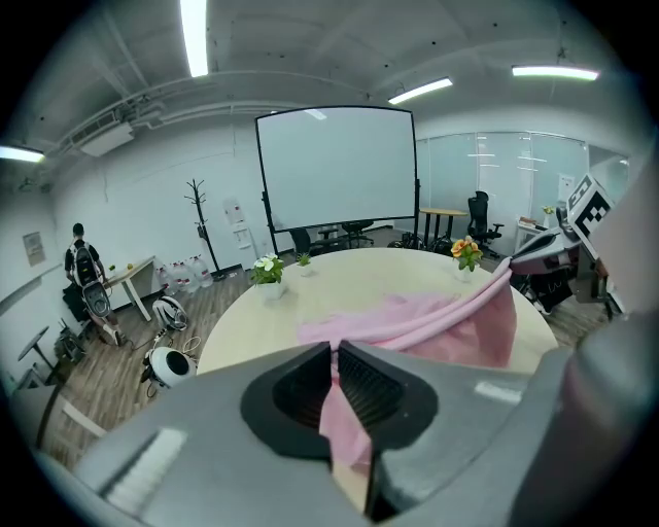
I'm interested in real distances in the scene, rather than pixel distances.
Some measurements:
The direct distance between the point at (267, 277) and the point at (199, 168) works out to 3030 mm.
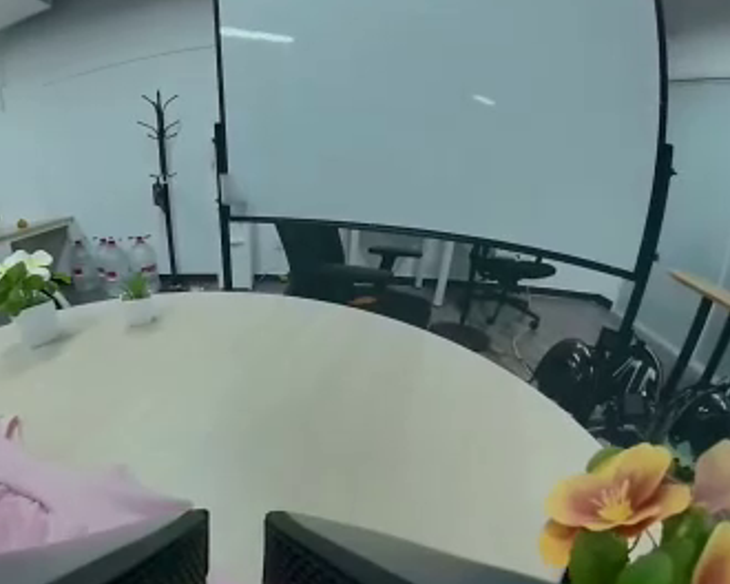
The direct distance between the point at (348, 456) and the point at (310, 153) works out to 882 mm.
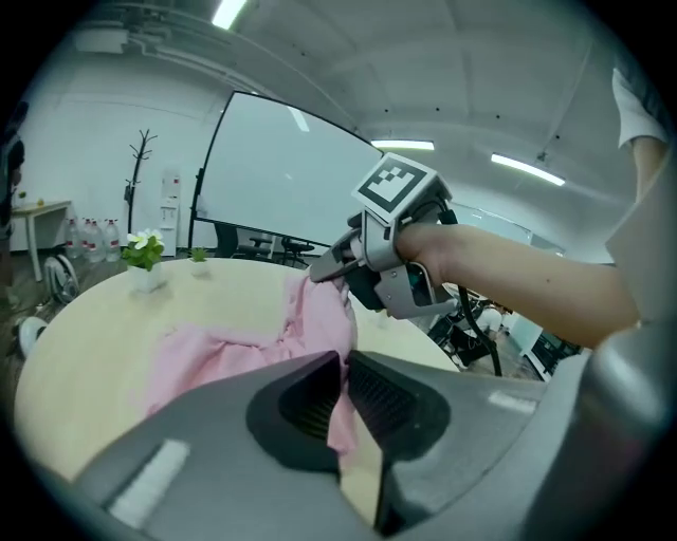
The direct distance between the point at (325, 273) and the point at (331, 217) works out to 1066 mm.
